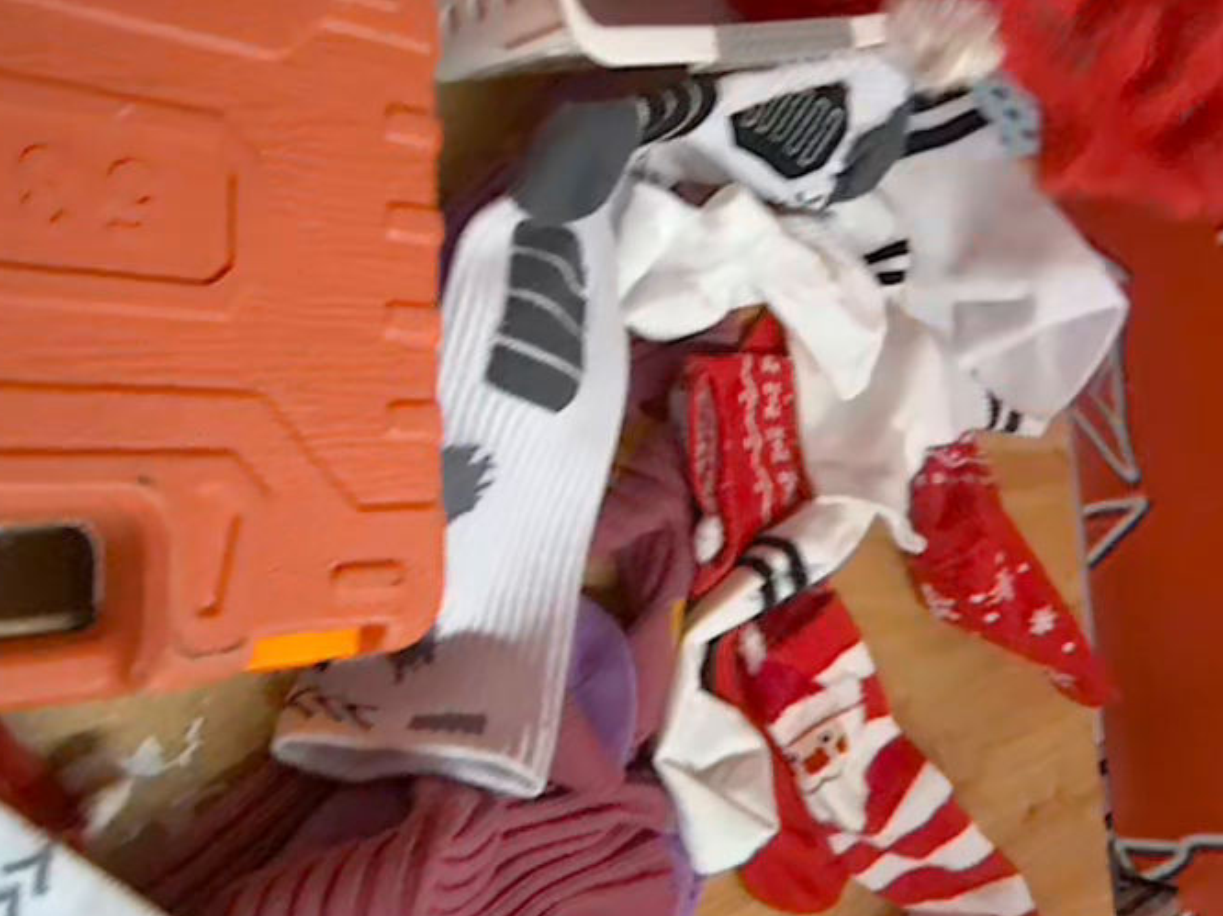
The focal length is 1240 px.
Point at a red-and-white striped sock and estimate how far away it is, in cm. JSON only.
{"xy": [878, 826], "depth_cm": 49.5}
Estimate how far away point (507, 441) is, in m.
0.39
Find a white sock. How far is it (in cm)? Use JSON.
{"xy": [450, 705], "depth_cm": 36.5}
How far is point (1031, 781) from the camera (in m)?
0.65
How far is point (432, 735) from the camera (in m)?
0.35
